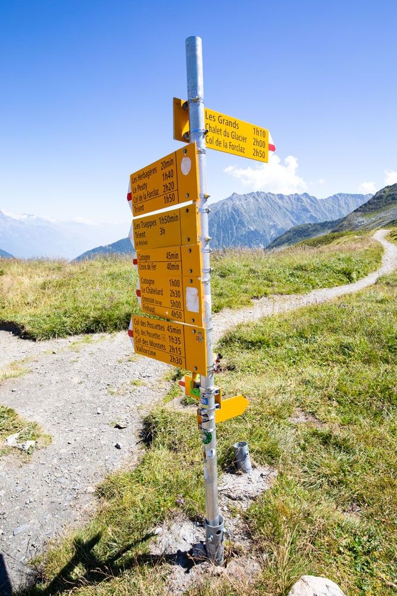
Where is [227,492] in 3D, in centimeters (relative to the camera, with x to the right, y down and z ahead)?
(31, 210, 332)

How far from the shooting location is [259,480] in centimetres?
345

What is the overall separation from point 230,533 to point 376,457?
1.95m

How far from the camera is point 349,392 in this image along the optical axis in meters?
4.87

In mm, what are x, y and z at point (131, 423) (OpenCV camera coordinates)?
(-1101, 2068, 5078)

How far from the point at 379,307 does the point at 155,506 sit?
758 centimetres

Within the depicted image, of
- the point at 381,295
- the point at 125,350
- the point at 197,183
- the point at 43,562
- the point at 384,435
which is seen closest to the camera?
the point at 197,183

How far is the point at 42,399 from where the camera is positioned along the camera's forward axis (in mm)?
5758

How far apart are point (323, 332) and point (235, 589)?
5.76 meters

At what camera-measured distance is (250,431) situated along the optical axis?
4.16m

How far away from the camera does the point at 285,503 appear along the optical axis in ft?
9.79

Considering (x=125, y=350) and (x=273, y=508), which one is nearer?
(x=273, y=508)

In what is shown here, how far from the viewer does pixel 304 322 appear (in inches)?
305

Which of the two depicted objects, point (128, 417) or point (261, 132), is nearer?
point (261, 132)

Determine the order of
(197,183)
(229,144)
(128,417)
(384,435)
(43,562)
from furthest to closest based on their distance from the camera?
1. (128,417)
2. (384,435)
3. (43,562)
4. (229,144)
5. (197,183)

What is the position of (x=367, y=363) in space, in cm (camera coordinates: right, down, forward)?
(320, 123, 582)

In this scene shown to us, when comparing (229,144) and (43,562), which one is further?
(43,562)

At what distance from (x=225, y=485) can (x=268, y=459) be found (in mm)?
635

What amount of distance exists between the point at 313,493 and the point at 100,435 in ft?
10.5

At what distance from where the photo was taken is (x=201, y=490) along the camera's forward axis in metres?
3.28

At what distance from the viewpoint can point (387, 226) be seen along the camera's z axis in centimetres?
6669

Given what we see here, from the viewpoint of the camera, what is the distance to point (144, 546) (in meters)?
2.80

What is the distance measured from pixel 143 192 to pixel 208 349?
4.73 feet
